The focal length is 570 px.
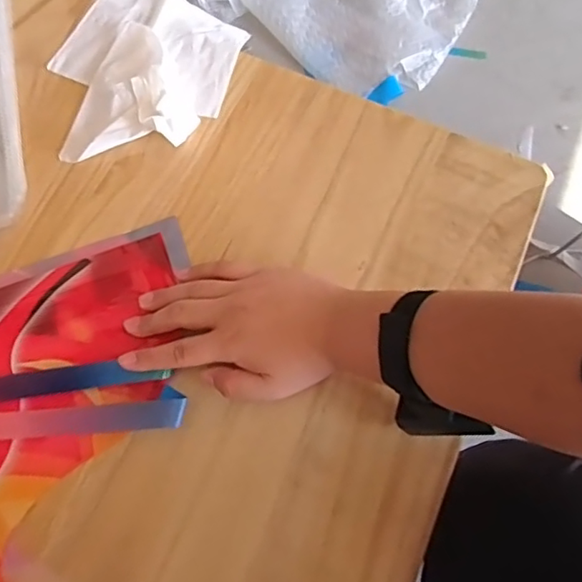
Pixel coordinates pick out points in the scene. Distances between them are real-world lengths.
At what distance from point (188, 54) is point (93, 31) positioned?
10.8 centimetres

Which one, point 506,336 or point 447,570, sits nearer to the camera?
point 506,336

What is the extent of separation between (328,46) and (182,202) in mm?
752

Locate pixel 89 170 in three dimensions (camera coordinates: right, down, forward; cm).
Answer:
(-19.1, -11.7, 52.8)

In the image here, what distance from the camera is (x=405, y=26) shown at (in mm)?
1110

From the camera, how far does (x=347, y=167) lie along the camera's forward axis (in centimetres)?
51.9

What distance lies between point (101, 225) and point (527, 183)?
0.391 metres

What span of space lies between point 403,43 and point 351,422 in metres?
0.846

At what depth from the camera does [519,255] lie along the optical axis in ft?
1.607

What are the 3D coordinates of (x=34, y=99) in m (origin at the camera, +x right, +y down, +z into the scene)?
(-0.256, -0.192, 0.544)

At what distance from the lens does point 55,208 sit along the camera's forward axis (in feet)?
1.692

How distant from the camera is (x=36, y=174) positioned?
0.525 meters

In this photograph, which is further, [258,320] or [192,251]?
[192,251]

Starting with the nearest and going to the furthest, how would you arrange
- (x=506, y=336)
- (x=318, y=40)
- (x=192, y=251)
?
(x=506, y=336) < (x=192, y=251) < (x=318, y=40)

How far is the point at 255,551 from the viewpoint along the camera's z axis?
17.64 inches

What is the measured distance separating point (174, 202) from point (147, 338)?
0.411 ft

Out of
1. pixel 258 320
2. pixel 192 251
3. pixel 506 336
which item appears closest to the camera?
pixel 506 336

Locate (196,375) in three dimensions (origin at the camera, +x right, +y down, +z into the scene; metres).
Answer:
(-0.075, 0.063, 0.472)

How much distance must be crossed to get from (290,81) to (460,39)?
72.3 cm

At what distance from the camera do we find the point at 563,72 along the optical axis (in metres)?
1.087

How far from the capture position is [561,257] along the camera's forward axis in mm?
1016

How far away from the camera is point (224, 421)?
47.0cm

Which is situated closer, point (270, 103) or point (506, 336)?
point (506, 336)
